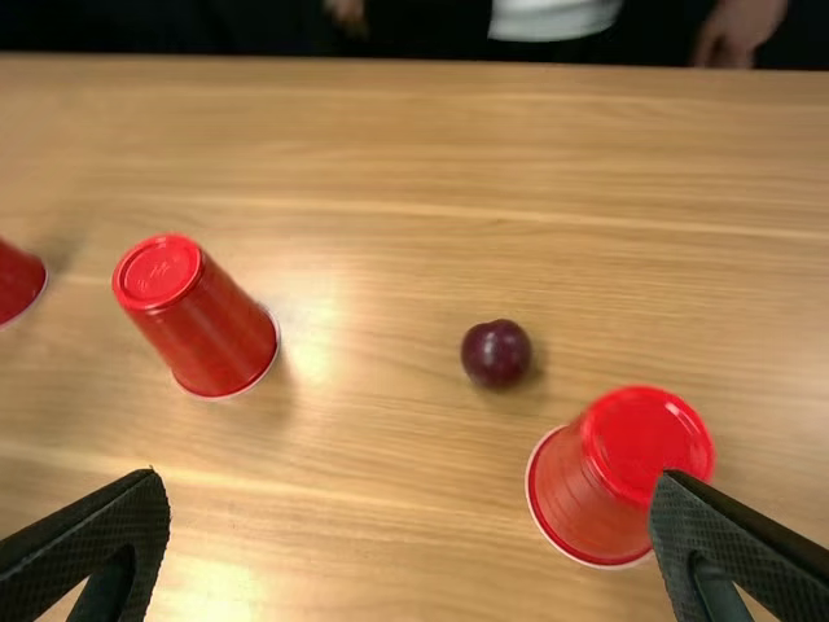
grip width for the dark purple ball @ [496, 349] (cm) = 5.1
